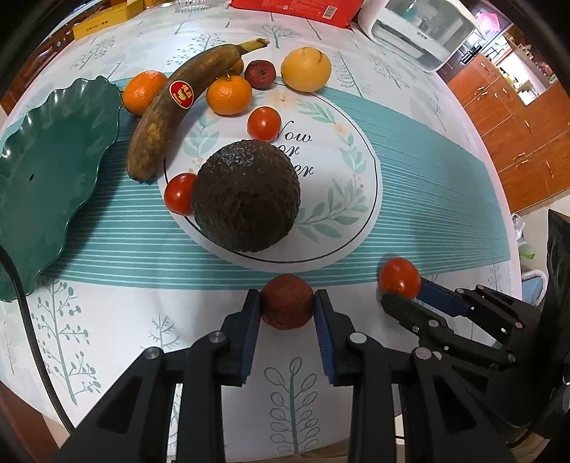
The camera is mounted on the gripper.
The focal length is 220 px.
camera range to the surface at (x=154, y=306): 12 cm
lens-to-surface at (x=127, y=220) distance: 13 cm
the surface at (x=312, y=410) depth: 13 cm
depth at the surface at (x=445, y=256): 20 cm
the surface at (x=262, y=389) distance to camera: 12 cm
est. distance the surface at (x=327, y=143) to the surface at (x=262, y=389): 21 cm
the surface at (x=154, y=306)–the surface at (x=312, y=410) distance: 13 cm
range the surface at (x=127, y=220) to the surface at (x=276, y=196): 11 cm
